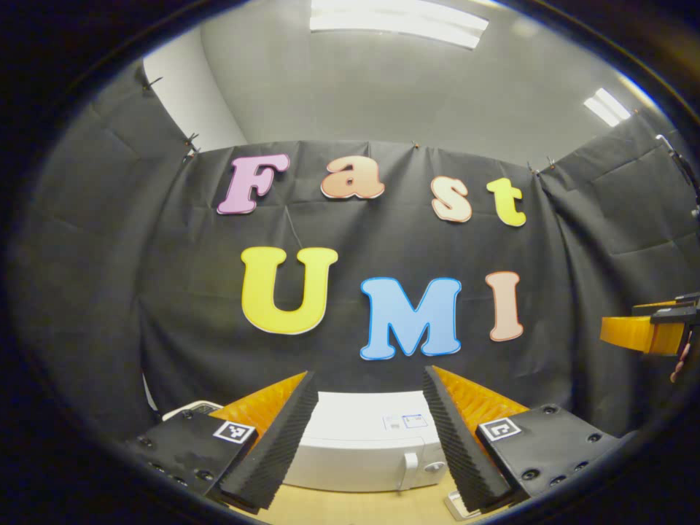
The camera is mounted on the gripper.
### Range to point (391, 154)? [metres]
Looks like 0.973 m.

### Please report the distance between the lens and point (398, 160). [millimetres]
Roughly 954 mm.

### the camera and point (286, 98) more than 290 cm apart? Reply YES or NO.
NO

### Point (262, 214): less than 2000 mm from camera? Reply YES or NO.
YES

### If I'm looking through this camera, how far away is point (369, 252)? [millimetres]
818 mm from the camera.

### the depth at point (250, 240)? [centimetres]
It's 80.9 cm away.

